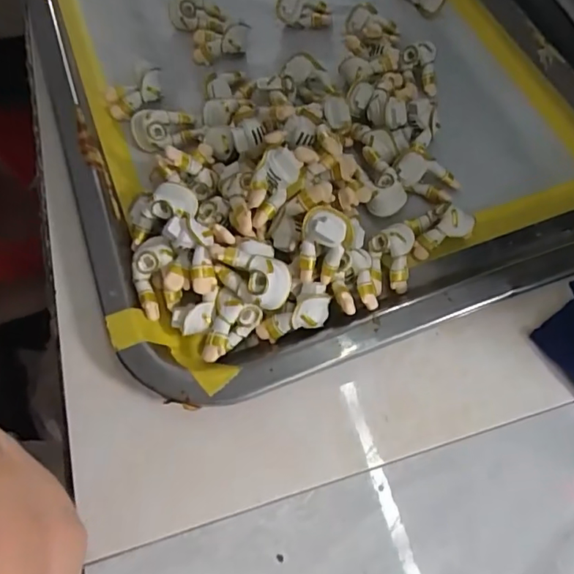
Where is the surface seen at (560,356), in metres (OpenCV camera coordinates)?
(0.114, 0.029, 0.212)

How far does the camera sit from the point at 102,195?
0.770 ft

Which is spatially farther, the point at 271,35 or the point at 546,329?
the point at 271,35

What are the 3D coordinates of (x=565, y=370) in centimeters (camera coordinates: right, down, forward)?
(11.5, 3.4, 21.1)

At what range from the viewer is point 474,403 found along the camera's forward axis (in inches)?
8.13

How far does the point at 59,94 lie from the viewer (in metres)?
0.27

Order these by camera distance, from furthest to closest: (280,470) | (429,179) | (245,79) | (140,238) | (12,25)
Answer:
1. (12,25)
2. (245,79)
3. (429,179)
4. (140,238)
5. (280,470)

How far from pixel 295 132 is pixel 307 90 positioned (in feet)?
0.21

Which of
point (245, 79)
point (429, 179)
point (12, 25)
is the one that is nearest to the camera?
point (429, 179)

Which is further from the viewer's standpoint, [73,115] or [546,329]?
[73,115]

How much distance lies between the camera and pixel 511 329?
0.724 feet

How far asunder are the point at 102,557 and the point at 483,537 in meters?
0.13

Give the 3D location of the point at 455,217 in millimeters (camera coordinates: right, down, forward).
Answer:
(74, -31, 225)

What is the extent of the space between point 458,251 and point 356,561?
13.6 cm

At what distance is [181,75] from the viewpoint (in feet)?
0.93

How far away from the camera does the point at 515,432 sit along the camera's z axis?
0.20m

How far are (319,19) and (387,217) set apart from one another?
134 mm

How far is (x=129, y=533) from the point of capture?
19.0cm

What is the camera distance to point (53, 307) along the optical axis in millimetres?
232

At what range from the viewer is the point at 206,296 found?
20.8 cm

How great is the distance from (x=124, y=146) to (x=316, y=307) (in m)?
0.13

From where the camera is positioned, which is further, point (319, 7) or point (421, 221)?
point (319, 7)

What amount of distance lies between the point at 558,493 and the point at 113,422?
0.17 metres
